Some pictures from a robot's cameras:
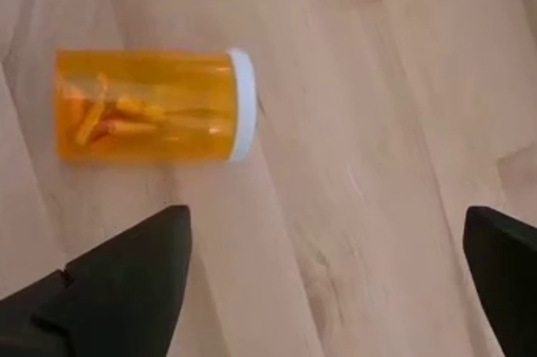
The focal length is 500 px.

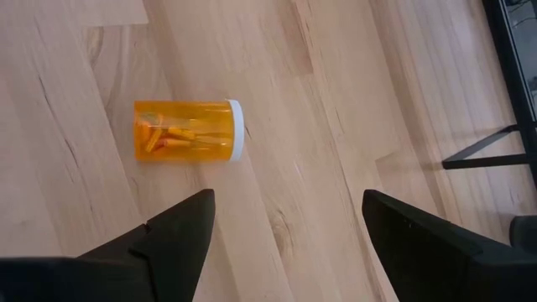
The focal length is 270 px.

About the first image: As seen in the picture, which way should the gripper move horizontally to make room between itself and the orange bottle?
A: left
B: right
B: right
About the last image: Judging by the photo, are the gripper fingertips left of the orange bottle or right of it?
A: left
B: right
B: right
